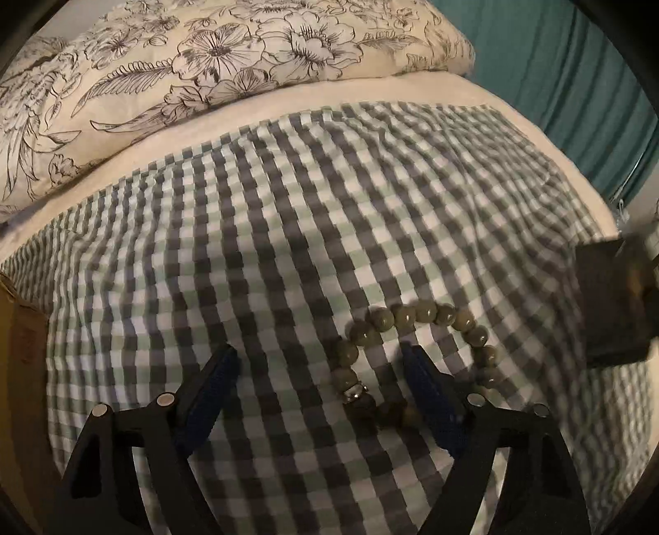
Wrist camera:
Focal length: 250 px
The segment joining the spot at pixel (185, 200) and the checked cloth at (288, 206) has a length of 8.0 cm.
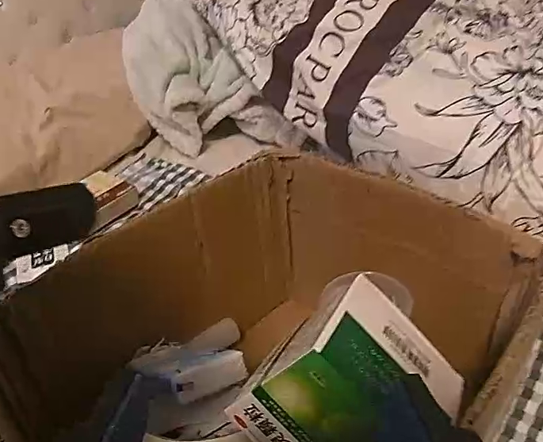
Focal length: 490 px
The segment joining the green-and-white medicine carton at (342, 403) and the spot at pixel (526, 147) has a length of 35.7 cm.
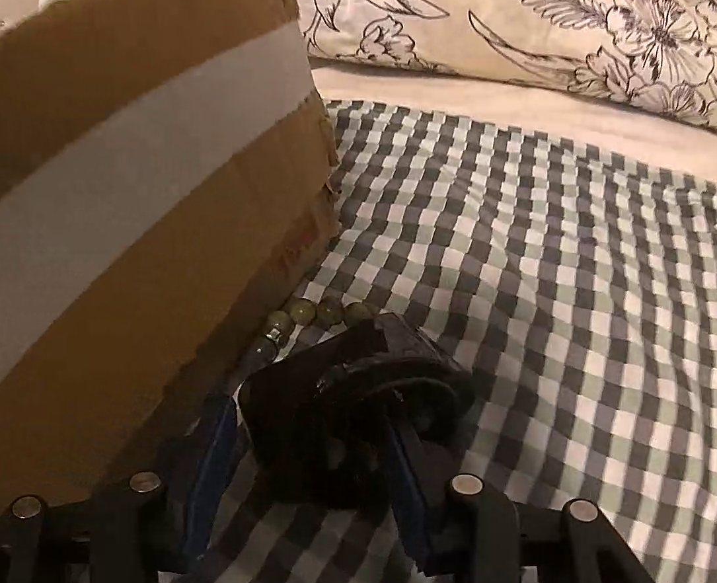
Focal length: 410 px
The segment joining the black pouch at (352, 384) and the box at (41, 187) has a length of 9.0 cm.
